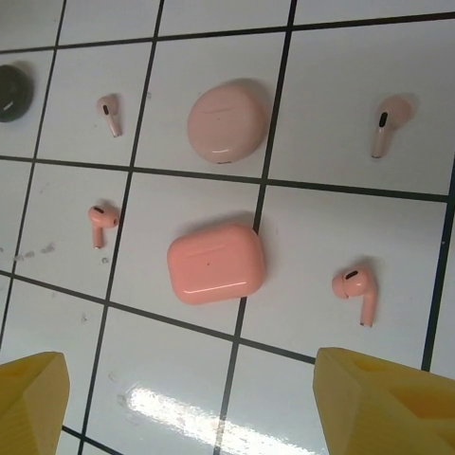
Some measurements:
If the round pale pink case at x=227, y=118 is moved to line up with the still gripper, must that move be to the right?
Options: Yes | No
No
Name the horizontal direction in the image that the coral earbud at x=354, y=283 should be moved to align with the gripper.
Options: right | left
left
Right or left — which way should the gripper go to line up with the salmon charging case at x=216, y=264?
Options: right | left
right
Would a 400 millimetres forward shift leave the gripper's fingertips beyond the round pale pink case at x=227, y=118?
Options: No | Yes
Yes
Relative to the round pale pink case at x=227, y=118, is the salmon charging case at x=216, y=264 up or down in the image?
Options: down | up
down
